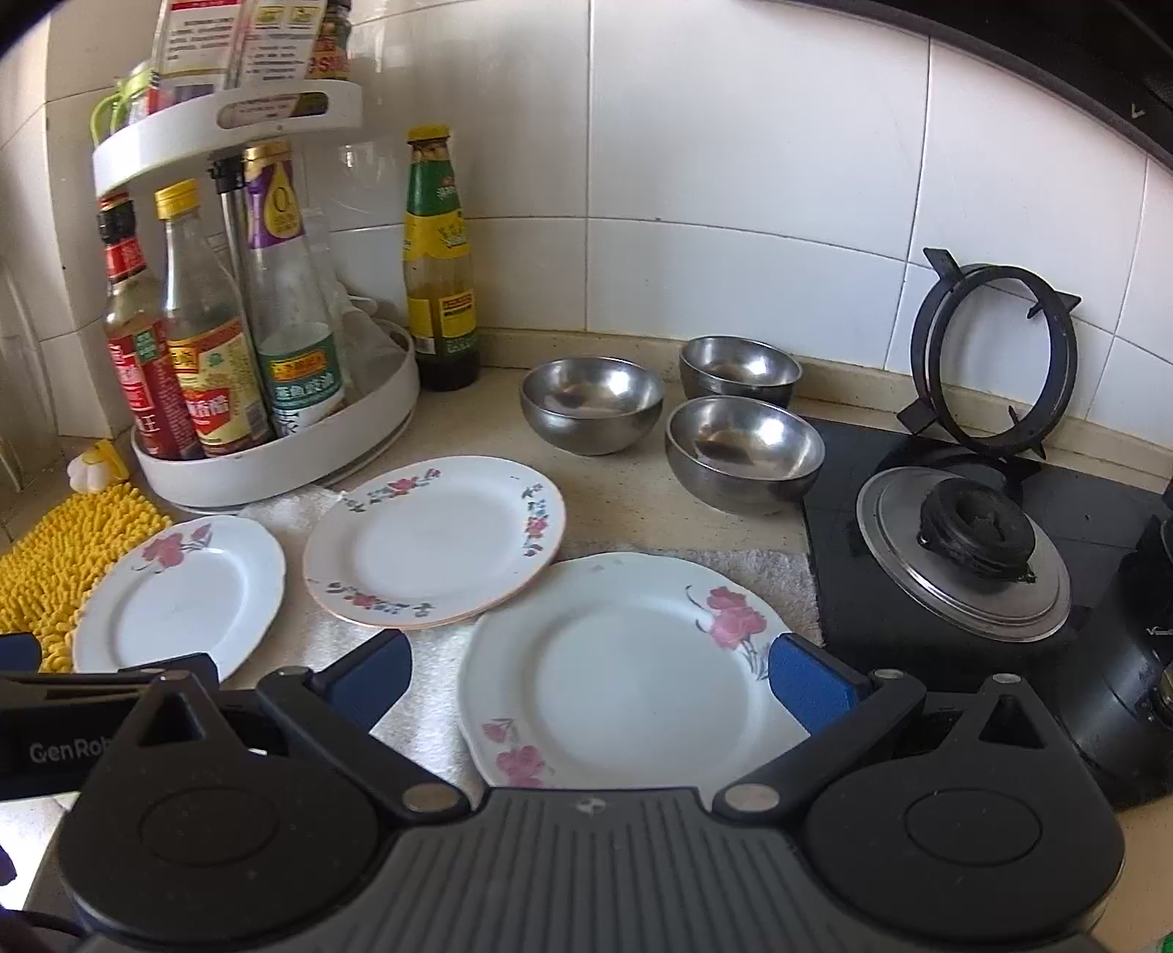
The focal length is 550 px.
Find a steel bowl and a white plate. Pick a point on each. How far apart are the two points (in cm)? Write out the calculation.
Steel bowl: pixel (572, 418), depth ≈ 39.5 cm
White plate: pixel (433, 541), depth ≈ 35.0 cm
Offset across the image ≈ 12.5 cm
Depth offset = 39.5 − 35.0 = 4.5 cm
Total distance = √(offset across the image² + depth offset²) = √(12.5² + 4.5²) = 13.3 cm
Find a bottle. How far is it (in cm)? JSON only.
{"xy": [438, 266], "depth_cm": 46.1}
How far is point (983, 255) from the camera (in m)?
0.42
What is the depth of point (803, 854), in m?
0.05
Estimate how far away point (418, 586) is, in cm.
31.5
